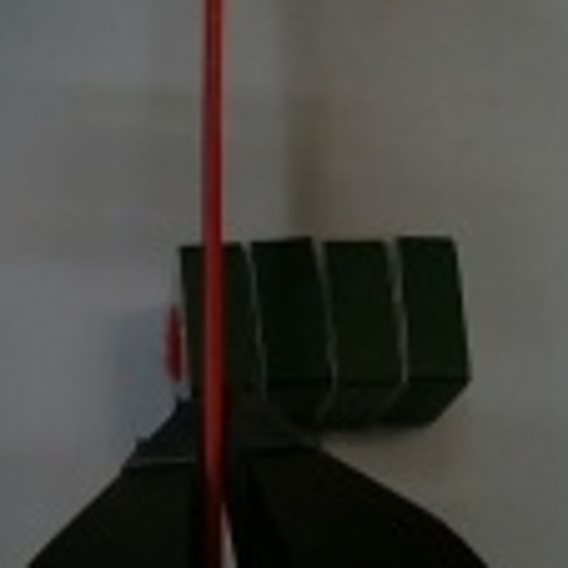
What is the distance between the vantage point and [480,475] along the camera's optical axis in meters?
0.24

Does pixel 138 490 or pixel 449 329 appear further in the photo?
pixel 449 329

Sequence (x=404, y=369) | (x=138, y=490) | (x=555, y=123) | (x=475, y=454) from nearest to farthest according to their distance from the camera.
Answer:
(x=138, y=490), (x=404, y=369), (x=475, y=454), (x=555, y=123)

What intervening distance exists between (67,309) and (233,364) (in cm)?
6.4

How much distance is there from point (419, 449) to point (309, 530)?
0.496 ft

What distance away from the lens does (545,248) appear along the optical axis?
266 mm

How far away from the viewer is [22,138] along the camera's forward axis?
0.25 metres

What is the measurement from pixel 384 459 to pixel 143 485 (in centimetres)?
14.4

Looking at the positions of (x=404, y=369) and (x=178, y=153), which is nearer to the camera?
(x=404, y=369)

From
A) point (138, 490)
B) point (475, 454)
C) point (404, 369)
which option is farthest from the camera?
point (475, 454)

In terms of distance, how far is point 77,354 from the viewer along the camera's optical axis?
0.23 m

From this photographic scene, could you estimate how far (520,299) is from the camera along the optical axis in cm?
25.8

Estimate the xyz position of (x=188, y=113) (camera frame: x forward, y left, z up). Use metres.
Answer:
(0.263, 0.033, 0.044)

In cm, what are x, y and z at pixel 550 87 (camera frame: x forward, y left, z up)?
(29.0, -9.4, 5.3)

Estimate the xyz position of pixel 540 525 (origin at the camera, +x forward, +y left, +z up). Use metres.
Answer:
(0.233, -0.074, -0.053)

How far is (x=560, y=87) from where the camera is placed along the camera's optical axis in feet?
0.95

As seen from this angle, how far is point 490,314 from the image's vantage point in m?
0.26

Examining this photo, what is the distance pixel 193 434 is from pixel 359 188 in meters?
0.16

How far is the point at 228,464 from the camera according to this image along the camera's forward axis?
0.379 feet

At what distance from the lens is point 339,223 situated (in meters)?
0.26

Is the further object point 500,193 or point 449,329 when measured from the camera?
point 500,193

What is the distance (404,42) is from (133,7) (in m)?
0.10

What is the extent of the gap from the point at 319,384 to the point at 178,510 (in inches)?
4.37
